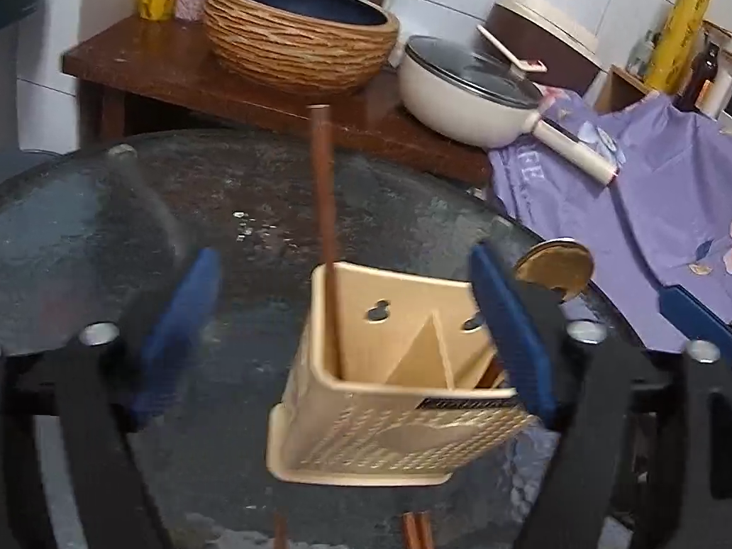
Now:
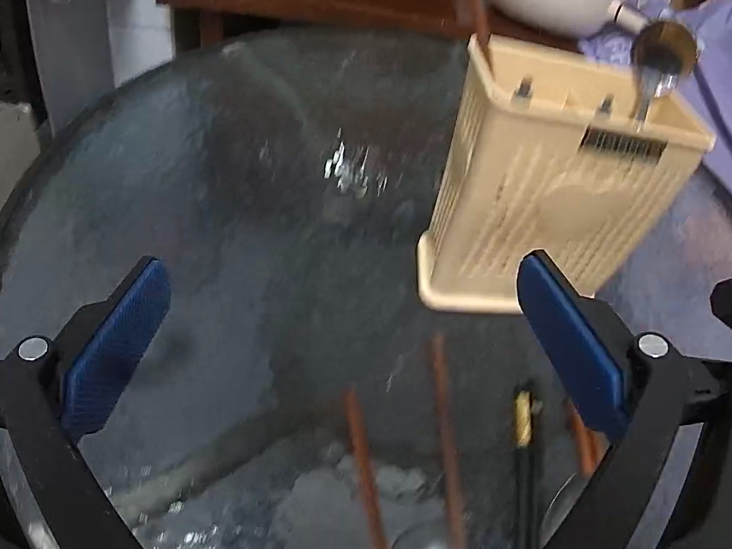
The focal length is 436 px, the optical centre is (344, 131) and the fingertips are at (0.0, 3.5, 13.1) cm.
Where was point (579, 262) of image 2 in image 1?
[429, 458]
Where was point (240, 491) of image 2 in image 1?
out of view
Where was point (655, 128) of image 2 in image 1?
[496, 394]
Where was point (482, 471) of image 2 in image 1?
out of view
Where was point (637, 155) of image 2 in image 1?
[480, 409]
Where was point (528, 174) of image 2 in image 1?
[363, 418]
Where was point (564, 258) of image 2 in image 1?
[411, 457]
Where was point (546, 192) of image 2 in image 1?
[385, 428]
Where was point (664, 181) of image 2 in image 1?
[510, 424]
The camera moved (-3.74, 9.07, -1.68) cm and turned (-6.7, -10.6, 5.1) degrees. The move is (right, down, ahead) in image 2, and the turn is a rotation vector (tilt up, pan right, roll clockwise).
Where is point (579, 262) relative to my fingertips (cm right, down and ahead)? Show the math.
Match in image 1: (429, 458)
Lens distortion: too large to triangulate
Depth ~ 23.4 cm
Right of the camera ~ 14.5 cm
Down from the camera ~ 8.1 cm
Offset = (right, down, depth) - fingertips = (14.5, 8.1, 23.4) - (0.0, 3.5, 13.1) = (14.5, 4.6, 10.3) cm
If I closed now, would that point be between the fingertips? no
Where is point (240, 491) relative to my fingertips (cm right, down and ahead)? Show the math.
Match in image 1: out of view, so can't triangulate
Depth ~ 15.7 cm
Right of the camera ~ -5.2 cm
Down from the camera ~ 17.9 cm
Offset = (right, down, depth) - fingertips = (-5.2, 17.9, 15.7) - (0.0, 3.5, 13.1) = (-5.2, 14.4, 2.6) cm
If I closed now, would that point be between the fingertips? no
